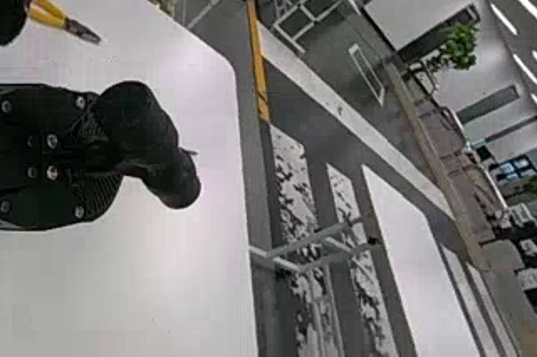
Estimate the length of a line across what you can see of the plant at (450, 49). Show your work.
True size: about 83.0 cm
Endpoints: (450, 67), (452, 26)
Size in pixels = sqrt((452 - 450)^2 + (67 - 26)^2) = 41 px
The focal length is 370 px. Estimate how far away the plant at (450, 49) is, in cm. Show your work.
Distance = focal length * true size / size in pixels = 370 * 83.0 / 41 = 749.0 cm
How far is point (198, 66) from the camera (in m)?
0.851
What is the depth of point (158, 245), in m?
0.529
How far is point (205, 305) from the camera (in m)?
0.539
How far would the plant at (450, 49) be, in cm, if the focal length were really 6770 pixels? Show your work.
Distance = focal length * true size / size in pixels = 6770 * 83.0 / 41 = 13705.1 cm
